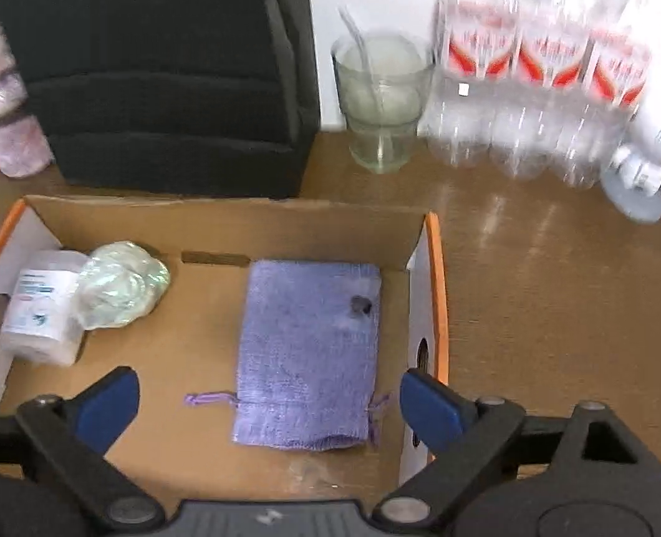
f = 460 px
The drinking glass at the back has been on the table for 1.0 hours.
Which is further into the scene, the crumpled pale green plastic ball at (x=120, y=283) or pixel (x=253, y=175)? Answer: pixel (x=253, y=175)
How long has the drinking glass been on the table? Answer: The drinking glass has been on the table for 1.0 hours.
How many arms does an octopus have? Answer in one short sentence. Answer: An octopus has eight arms.
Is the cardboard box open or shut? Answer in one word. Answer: Open
From where the camera sits, does the point at (x=145, y=21) lie nearer than pixel (x=488, y=249)? Answer: yep
Of pixel (x=344, y=152) and the white wipes pack at (x=45, y=308), which lies nearer to the camera? Answer: the white wipes pack at (x=45, y=308)
Judging from the image, how far is the open cardboard box at (x=432, y=289) from the purple drawstring pouch at (x=307, y=352), in inches? Answer: about 3.8 inches
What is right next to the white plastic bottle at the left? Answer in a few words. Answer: A crumpled, shiny pale green ball.
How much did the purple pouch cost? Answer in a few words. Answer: Can't tell from the photo.
